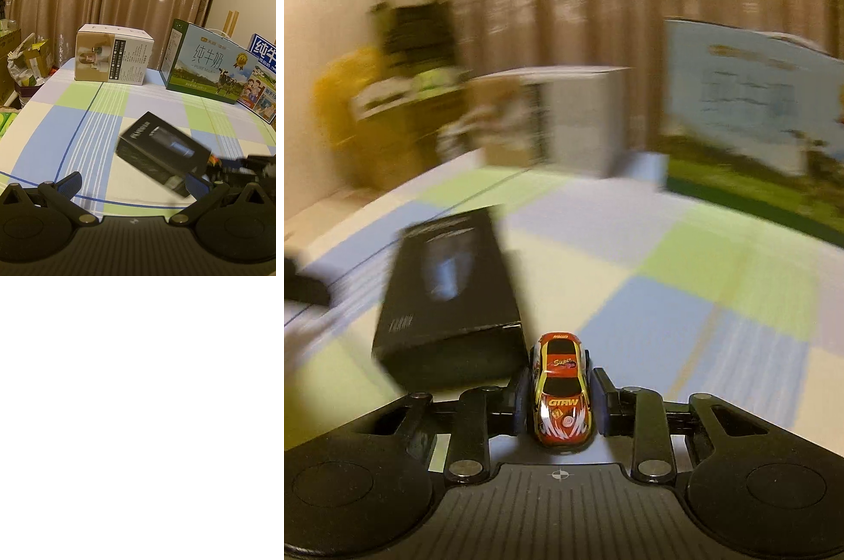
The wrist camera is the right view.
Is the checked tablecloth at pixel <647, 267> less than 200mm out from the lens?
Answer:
no
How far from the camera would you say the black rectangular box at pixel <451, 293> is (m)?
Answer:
The camera is 0.163m from the black rectangular box at pixel <451, 293>.
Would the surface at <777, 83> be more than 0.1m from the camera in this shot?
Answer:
yes
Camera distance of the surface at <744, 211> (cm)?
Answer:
The camera is 31.2cm from the surface at <744, 211>.
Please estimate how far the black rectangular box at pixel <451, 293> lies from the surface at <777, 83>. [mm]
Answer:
roughly 332mm
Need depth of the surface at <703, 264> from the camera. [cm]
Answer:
24.7cm from the camera.
